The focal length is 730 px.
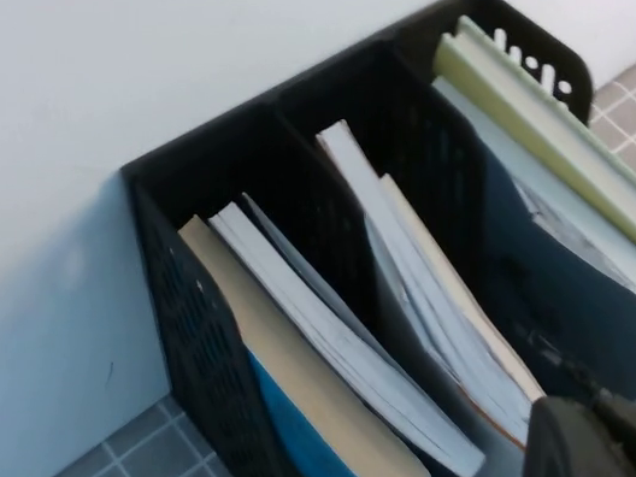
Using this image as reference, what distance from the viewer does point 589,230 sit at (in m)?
0.458

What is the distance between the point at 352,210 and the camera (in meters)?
0.426

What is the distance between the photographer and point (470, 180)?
1.589 ft

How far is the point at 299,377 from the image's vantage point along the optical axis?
0.382 meters

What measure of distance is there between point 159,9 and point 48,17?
0.056 m

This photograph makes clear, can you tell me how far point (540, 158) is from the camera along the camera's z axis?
1.579ft

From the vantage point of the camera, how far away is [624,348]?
46.7 centimetres

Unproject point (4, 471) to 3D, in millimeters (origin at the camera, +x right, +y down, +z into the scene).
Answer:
(-218, 162, 499)

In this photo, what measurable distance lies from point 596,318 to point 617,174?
0.306ft

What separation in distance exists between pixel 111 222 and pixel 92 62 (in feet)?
0.348

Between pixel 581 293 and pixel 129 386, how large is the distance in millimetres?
329

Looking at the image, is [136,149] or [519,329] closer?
[136,149]

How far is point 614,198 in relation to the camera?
0.458 m

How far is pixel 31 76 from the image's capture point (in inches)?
12.18

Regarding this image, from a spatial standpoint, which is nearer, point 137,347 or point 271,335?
point 271,335

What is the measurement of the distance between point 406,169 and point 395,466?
9.31 inches

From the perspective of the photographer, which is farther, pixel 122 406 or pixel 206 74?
pixel 122 406

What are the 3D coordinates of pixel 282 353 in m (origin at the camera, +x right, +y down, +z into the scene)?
(-0.019, 0.062, 0.389)

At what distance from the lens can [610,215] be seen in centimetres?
46.0

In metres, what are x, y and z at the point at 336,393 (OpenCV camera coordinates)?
(0.010, 0.081, 0.378)

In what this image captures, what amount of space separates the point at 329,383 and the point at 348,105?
0.662 ft
